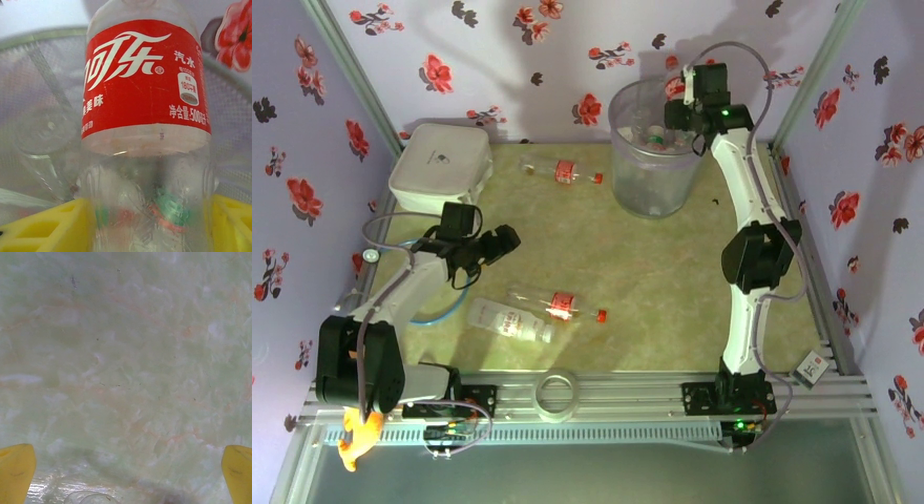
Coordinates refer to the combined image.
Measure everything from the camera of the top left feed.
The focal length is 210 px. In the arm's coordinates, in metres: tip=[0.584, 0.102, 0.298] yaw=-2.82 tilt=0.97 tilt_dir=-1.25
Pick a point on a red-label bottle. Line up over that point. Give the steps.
Red-label bottle: pixel (144, 78)
Where the gripper would land: (149, 206)
Error right in the image ~ 0.000 m
Error up in the image ~ 0.037 m
Image right, in the arm's axes = (cos(yaw), sin(yaw)) = (cos(-2.82), sin(-2.82)) = (-0.949, -0.316)
Image up, in the arm's axes = (-sin(yaw), cos(yaw)) = (0.316, -0.949)
Move = error right * image right + error up * image up = 0.000 * (-0.949, -0.316) + 0.037 * (0.316, -0.949) = (0.012, -0.035) m
New position = tip + move = (0.584, 0.102) + (0.012, -0.035) = (0.596, 0.067) m
Length of the move = sqrt(0.012**2 + (-0.035)**2) = 0.037 m
Lined up before moving (within 0.02 m)? 0.037 >= 0.02, so no
